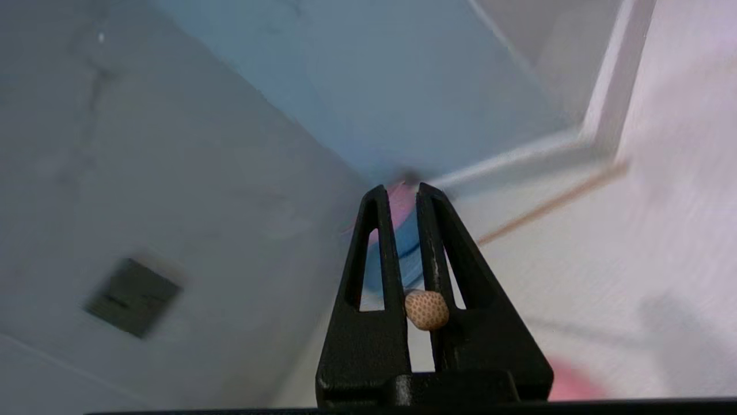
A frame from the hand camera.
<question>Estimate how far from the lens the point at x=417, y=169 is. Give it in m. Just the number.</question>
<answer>0.613</answer>
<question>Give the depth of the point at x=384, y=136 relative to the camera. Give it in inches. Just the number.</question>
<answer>22.8</answer>
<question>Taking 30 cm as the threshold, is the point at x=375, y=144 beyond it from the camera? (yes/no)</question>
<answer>Yes</answer>
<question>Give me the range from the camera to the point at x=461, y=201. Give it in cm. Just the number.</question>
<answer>56.5</answer>
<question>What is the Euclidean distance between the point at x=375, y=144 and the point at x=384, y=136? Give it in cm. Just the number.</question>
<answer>3.8</answer>
